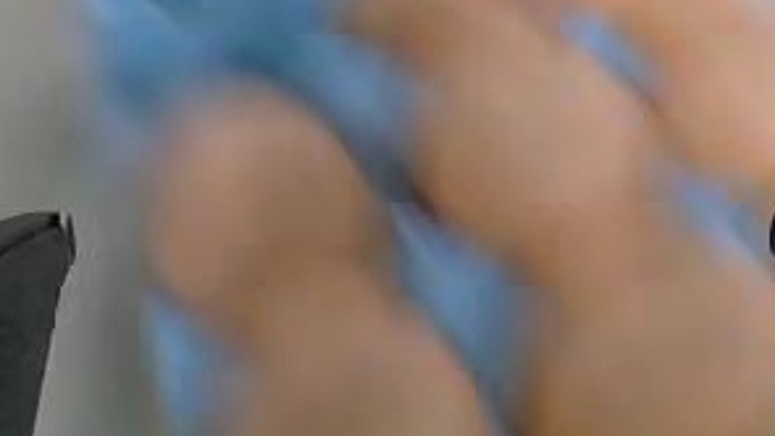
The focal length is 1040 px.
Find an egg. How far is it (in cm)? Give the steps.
Pixel: (261, 185)
Endpoints: (149, 249), (341, 147)
Span in pixels = sqrt((341 - 149)^2 + (249 - 147)^2) = 217 px
Actual span: about 3.7 cm
Depth = focal length * actual span / span in pixels = 1040 * 3.7 / 217 = 17.7 cm
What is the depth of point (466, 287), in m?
0.17
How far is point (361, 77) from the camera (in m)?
0.20
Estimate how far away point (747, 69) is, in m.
0.20
